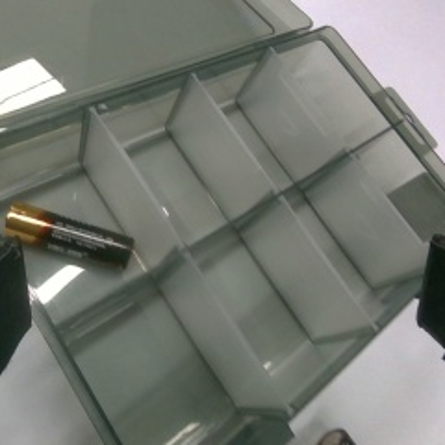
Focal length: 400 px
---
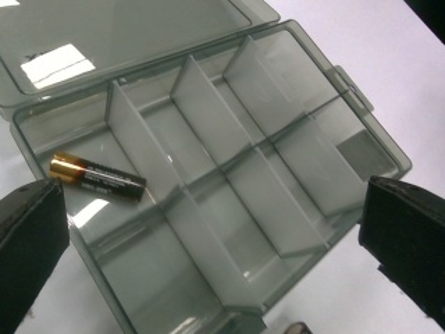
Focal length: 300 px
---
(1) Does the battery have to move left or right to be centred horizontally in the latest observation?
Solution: right
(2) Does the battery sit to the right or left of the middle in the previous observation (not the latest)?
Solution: left
